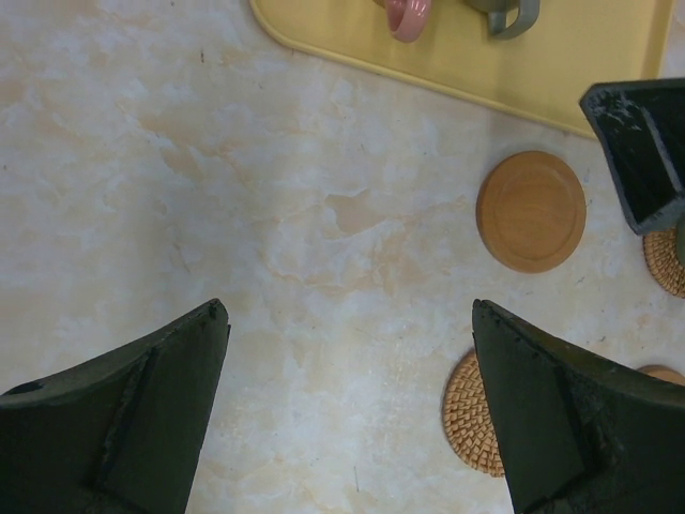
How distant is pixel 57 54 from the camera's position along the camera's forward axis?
0.237 meters

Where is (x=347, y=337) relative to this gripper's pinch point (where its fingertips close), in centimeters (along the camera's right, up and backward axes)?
(-0.1, -3.6, -13.7)

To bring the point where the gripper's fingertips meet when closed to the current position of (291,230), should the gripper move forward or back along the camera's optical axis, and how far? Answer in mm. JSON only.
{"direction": "forward", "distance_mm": 124}

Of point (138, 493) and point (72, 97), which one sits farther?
point (72, 97)

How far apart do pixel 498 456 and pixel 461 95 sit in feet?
0.872

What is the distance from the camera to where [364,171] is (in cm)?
28.2

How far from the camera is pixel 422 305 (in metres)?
0.297

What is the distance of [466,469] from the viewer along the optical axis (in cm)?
31.3

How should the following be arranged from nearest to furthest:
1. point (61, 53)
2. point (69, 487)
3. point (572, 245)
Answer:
point (69, 487) < point (61, 53) < point (572, 245)

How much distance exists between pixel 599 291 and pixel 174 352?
33.4 cm

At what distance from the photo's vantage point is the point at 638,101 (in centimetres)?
17.7

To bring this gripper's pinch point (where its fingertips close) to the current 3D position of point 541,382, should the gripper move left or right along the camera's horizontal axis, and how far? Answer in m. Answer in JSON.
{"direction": "right", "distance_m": 0.043}

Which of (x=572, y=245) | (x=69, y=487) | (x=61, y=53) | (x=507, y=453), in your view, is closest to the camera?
(x=69, y=487)

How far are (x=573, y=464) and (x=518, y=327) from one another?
3.9cm

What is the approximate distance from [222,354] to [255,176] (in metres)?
0.150

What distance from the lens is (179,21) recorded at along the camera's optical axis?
251 mm

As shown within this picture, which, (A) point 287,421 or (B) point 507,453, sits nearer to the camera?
(B) point 507,453

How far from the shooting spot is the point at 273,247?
0.891 feet

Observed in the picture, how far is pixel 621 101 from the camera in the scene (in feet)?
0.603

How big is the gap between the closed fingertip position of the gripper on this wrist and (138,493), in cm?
8.2

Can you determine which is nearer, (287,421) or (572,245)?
(287,421)

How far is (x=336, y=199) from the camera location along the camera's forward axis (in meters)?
0.279

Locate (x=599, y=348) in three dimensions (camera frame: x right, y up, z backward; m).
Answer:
(0.204, -0.073, -0.334)

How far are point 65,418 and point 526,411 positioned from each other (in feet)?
0.321

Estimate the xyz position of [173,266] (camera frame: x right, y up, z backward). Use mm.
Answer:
(-108, -5, -258)

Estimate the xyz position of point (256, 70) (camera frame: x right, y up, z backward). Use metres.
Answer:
(-0.058, 0.118, -0.262)
